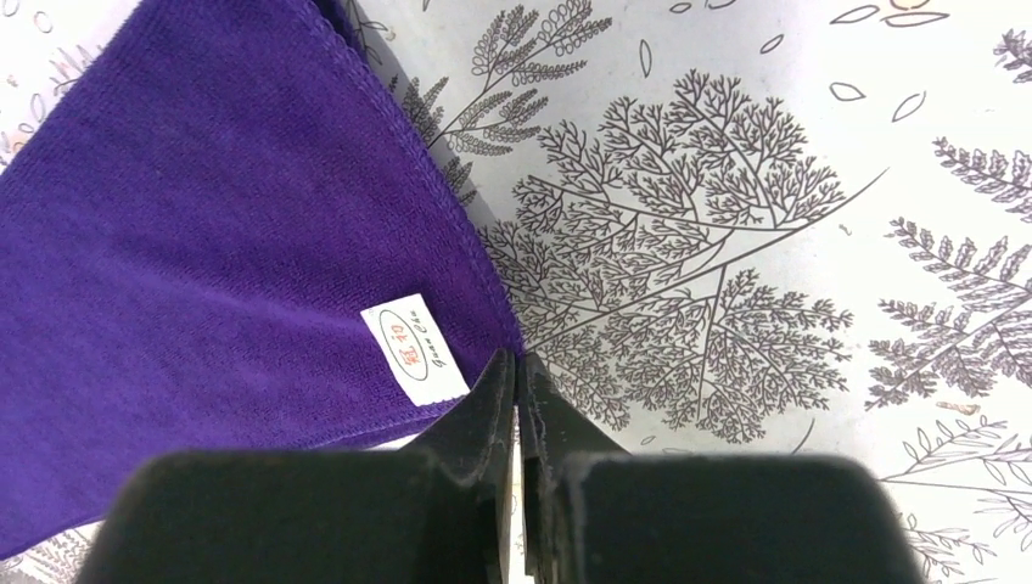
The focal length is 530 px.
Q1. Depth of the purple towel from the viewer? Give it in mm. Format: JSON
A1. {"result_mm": 168}

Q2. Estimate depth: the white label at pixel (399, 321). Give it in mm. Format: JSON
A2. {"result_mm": 167}

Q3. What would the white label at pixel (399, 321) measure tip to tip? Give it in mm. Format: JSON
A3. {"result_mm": 38}

